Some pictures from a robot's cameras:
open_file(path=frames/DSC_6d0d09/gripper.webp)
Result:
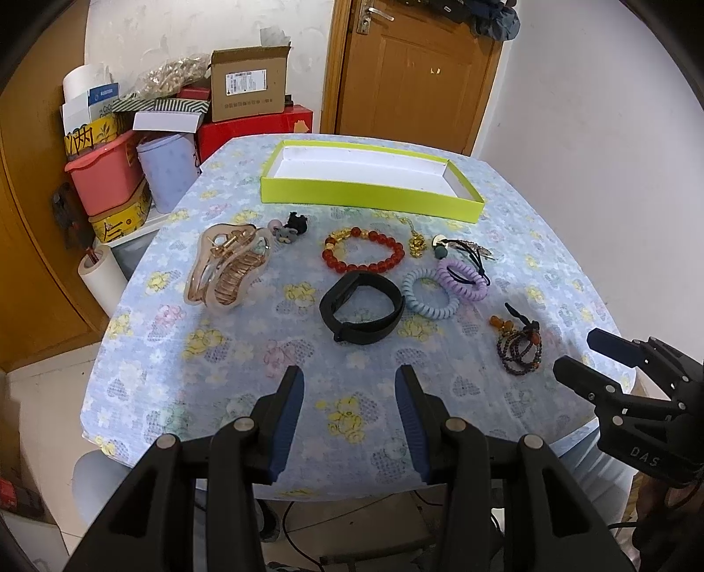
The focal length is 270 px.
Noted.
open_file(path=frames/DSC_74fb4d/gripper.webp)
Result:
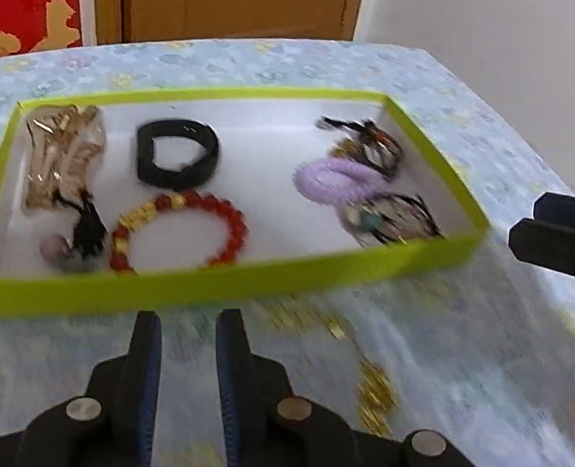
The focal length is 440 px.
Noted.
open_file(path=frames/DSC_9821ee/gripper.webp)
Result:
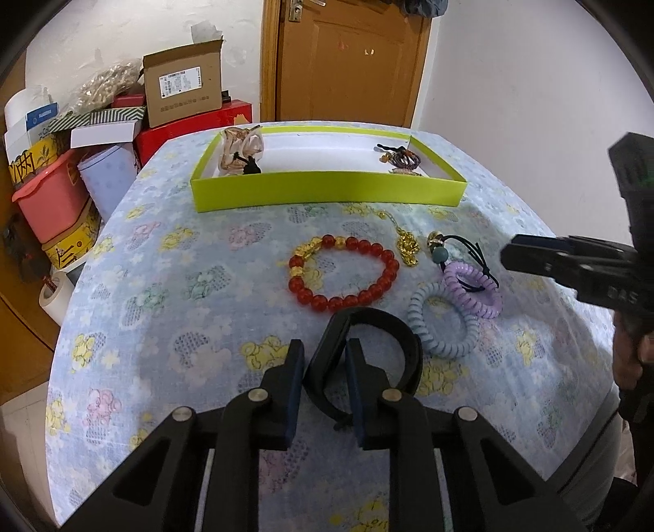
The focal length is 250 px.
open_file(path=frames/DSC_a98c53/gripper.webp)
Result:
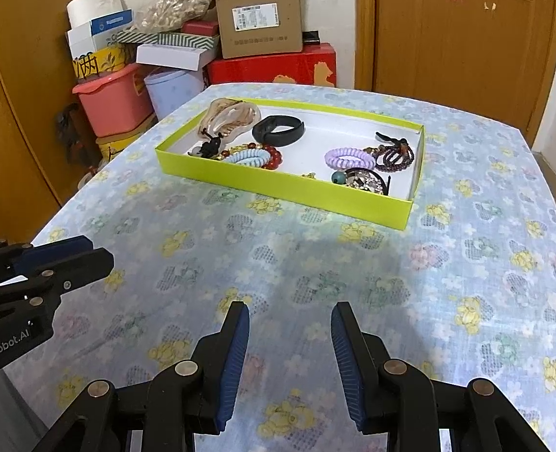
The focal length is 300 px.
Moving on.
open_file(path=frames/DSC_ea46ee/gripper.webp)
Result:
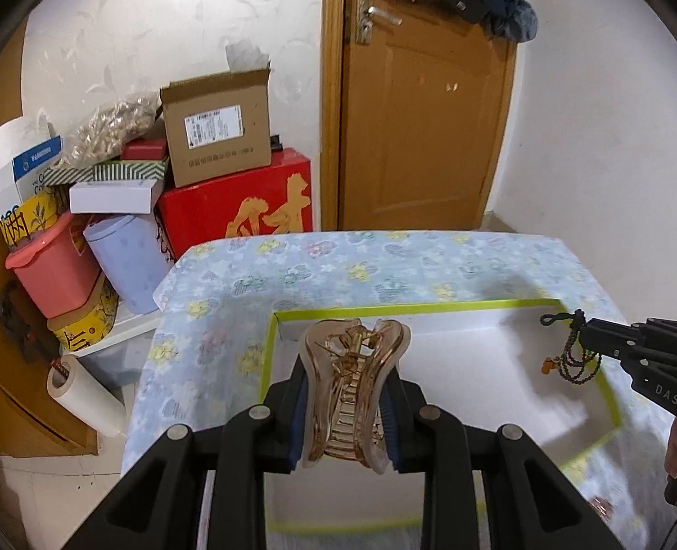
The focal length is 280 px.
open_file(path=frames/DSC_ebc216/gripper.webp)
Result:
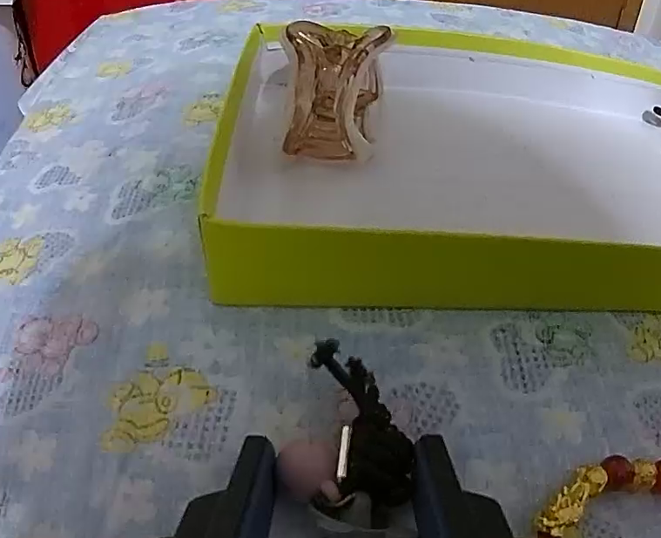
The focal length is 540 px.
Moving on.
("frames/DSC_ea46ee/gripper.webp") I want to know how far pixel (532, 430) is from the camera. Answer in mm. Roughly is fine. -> 150 millimeters
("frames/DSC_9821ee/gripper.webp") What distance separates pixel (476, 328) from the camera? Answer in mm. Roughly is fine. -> 138 millimeters
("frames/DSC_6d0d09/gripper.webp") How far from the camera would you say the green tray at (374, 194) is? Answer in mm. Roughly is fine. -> 291 millimeters
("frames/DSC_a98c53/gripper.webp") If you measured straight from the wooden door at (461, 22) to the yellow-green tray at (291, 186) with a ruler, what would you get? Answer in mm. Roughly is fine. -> 1032 millimeters
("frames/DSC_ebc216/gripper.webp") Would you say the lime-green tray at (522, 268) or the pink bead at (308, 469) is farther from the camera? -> the lime-green tray
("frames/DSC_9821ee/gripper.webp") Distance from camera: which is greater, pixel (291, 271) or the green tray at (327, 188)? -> the green tray at (327, 188)
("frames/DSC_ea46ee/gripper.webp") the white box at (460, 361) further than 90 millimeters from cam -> yes
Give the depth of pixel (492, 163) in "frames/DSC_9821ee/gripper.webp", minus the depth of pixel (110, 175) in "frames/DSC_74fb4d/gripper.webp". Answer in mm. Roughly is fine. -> 720 millimeters
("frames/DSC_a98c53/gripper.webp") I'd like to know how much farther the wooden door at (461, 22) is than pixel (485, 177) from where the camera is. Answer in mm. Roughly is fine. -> 434 millimeters
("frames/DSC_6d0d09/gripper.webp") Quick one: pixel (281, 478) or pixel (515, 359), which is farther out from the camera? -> pixel (515, 359)
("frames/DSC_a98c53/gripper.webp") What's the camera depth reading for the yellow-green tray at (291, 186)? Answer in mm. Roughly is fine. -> 261 millimeters
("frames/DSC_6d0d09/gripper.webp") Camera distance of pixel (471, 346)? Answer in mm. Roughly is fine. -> 196 millimeters
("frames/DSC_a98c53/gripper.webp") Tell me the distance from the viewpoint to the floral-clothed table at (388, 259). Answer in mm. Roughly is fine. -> 220 millimeters
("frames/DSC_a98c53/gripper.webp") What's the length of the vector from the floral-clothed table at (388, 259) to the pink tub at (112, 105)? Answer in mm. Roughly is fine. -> 918 millimeters
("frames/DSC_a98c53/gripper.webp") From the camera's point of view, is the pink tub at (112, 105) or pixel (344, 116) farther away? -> the pink tub at (112, 105)
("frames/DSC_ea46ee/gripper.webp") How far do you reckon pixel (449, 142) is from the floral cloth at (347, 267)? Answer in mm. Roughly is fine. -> 950 millimeters
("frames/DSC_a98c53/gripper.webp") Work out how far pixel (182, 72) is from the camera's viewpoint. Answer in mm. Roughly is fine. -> 752 millimeters
